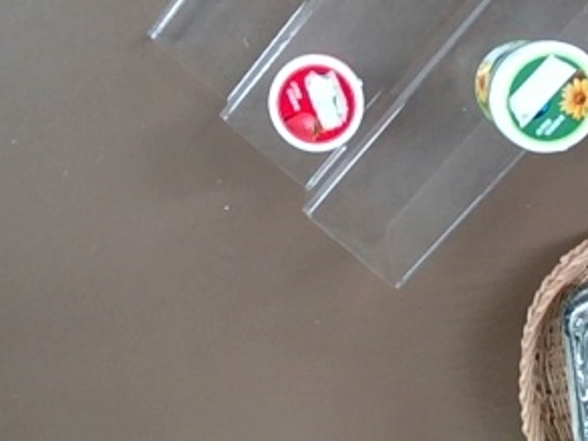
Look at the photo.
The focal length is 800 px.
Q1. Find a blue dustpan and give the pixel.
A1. no blue dustpan visible

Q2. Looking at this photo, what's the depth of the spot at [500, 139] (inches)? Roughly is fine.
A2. 22

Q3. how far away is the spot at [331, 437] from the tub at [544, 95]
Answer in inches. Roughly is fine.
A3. 15

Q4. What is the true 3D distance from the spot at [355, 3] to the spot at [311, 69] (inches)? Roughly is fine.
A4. 7

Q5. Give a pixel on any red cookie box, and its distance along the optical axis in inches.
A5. red cookie box not found

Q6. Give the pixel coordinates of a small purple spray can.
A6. small purple spray can not found

